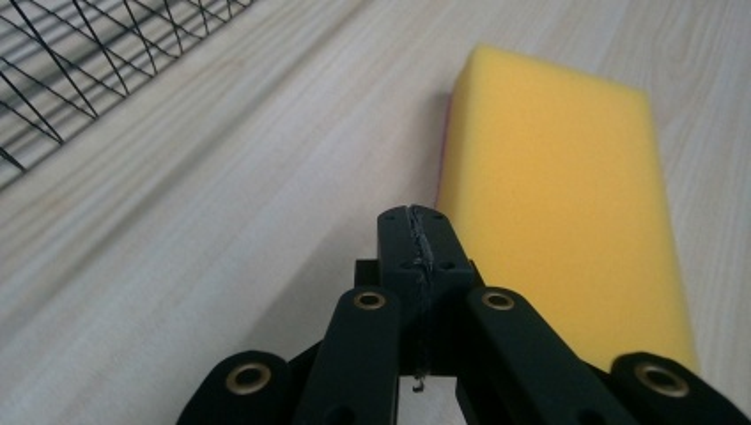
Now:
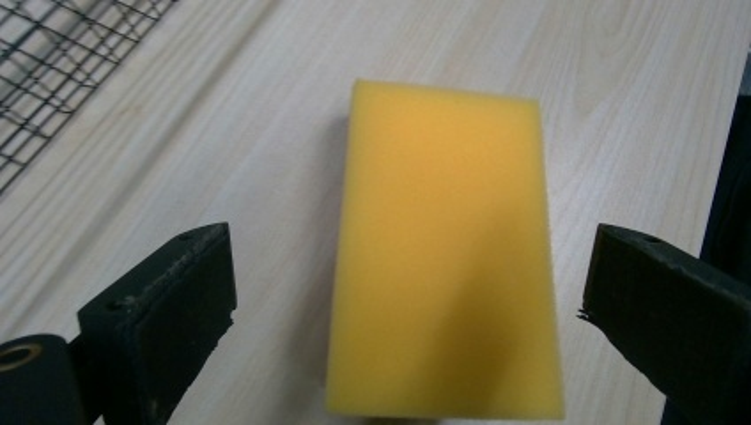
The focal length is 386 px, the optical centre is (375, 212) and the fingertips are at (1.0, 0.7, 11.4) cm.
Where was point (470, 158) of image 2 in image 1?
[587, 126]
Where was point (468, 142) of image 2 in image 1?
[584, 112]
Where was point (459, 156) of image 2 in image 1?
[577, 122]
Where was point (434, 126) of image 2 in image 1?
[552, 93]
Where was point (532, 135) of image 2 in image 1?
[642, 115]
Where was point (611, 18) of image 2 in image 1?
[676, 48]
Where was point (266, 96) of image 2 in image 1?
[366, 68]
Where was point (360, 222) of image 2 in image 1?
[488, 167]
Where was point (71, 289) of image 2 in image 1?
[157, 220]
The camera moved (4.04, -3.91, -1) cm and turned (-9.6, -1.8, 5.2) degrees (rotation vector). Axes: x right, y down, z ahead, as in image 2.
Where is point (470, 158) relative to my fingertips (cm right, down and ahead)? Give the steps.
In image 1: (587, 126)
Lens distortion: small
With the camera's turn undone = (587, 126) rotated by (9.6, 1.8, -5.2) degrees = (604, 31)
Shift in x = 604 - 470 = 134 px
Pixels from centre = 604 - 375 = 229 px
Depth = (focal length * move right - pixels from centre * move ahead) / shift = (386 * 4.04 - 229 * (-1)) / 134 = (1559.44 - (-229)) / 134 = 1788.44 / 134 = 13.3 cm
Right of the camera = (x - centre x) * depth / focal length = (470 - 375) * 13.3 / 386 = 3.3 cm
Down from the camera = (y - centre y) * depth / focal length = (158 - 212) * 13.3 / 386 = -1.9 cm
From the fingertips = (right, down, depth) - fingertips = (3.3, -1.9, 13.3) - (1.0, 0.7, 11.4) = (2.3, -2.6, 1.9) cm
Between the fingers? no
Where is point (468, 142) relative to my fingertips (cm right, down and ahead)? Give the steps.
In image 1: (584, 112)
Lens distortion: small
With the camera's turn undone = (584, 112) rotated by (9.6, 1.8, -5.2) degrees = (601, 15)
Shift in x = 601 - 468 = 133 px
Pixels from centre = 601 - 375 = 226 px
Depth = (focal length * move right - pixels from centre * move ahead) / shift = (386 * 4.04 - 226 * (-1)) / 133 = (1559.44 - (-226)) / 133 = 1785.44 / 133 = 13.4 cm
Right of the camera = (x - centre x) * depth / focal length = (468 - 375) * 13.4 / 386 = 3.2 cm
Down from the camera = (y - centre y) * depth / focal length = (142 - 212) * 13.4 / 386 = -2.4 cm
From the fingertips = (right, down, depth) - fingertips = (3.2, -2.4, 13.4) - (1.0, 0.7, 11.4) = (2.2, -3.1, 2.0) cm
Between the fingers? no
